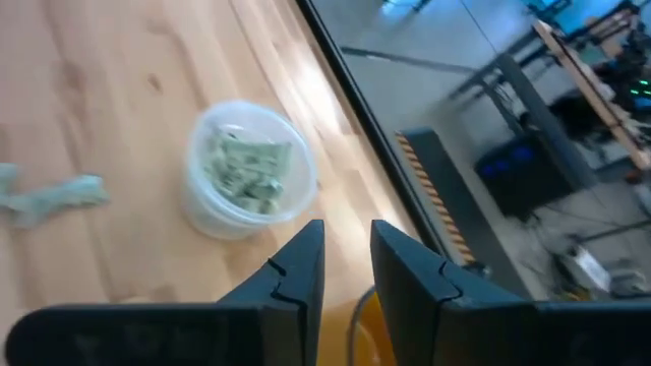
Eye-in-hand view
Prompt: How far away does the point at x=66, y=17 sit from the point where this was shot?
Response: In this image, the depth of the point at x=66, y=17 is roughly 1.0 feet.

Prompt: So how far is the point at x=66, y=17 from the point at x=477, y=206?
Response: Between the point at x=66, y=17 and the point at x=477, y=206, the distance is 8.0 feet.

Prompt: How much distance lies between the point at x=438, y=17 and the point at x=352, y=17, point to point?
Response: The estimated distance from the point at x=352, y=17 to the point at x=438, y=17 is 5.4 feet.

